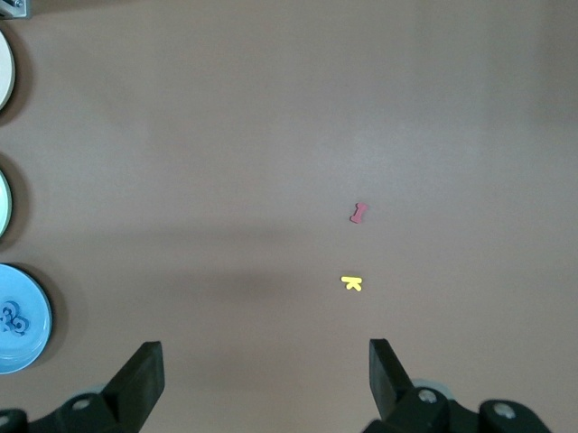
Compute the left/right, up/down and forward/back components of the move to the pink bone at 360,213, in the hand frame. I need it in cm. right by 12.9 cm, up by 2.0 cm, forward by 41.3 cm
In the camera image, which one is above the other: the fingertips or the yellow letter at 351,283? the yellow letter at 351,283
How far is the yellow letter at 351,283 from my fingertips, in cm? 43.3 cm
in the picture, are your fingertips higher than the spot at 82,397 yes
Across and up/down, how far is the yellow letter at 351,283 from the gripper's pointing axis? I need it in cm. right by 11.5 cm, down by 9.7 cm
